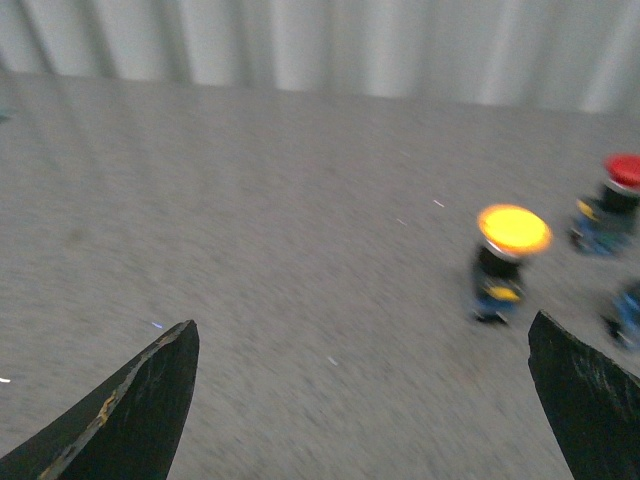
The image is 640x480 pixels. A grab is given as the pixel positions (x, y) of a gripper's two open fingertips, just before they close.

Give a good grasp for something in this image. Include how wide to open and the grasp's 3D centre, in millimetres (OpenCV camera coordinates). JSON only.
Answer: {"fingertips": [[457, 248], [550, 277]], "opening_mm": 59, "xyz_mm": [120, 11, 262]}

